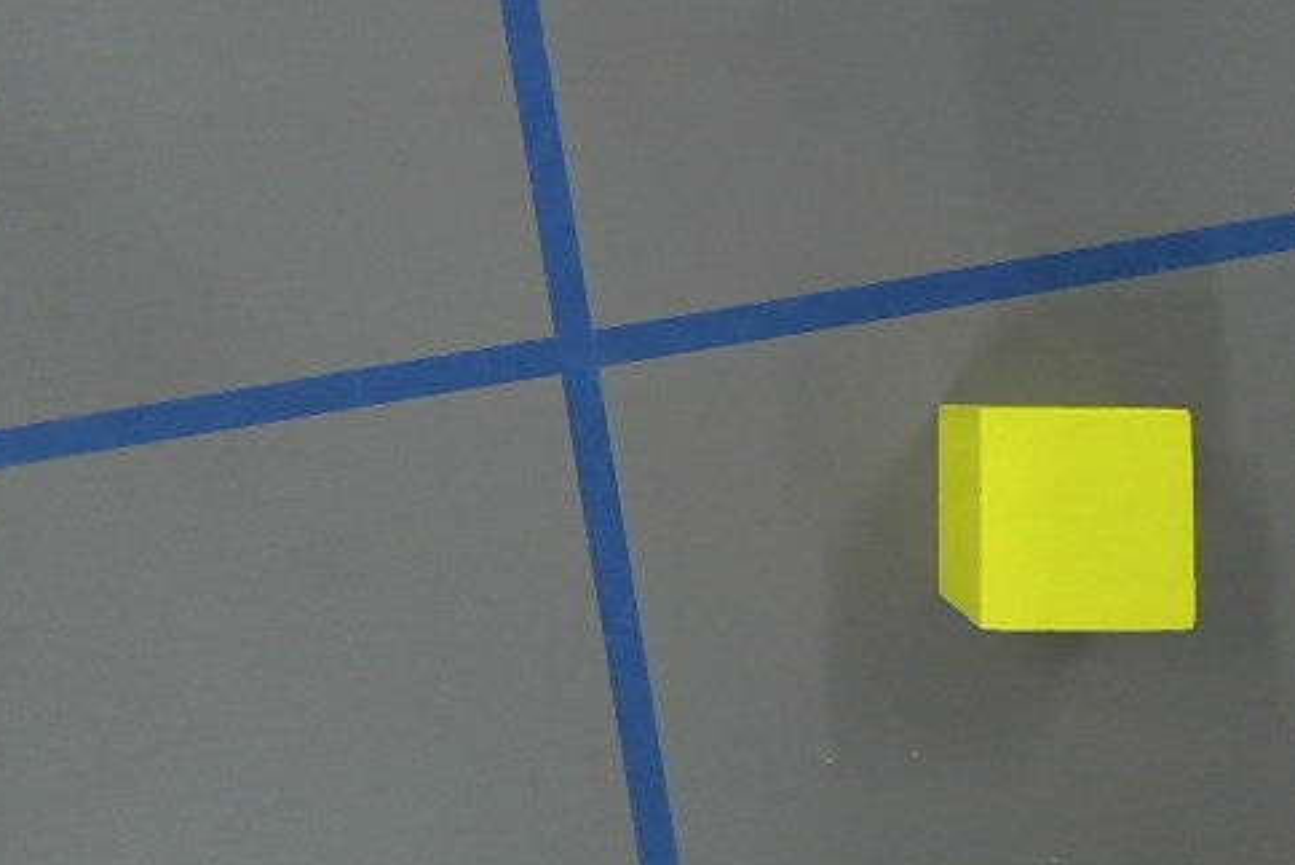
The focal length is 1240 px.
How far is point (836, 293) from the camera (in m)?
0.332
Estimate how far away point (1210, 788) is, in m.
0.332
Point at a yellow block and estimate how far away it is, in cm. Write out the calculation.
Location: (1068, 520)
Edges: (940, 518), (1191, 518)
Size in pixels = 1191 − 940 = 251 px
Actual size ≈ 6.0 cm
Distance from the camera = focal length × actual size / size in pixels = 1240 × 6.0 / 251 = 29.6 cm
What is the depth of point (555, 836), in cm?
32.5
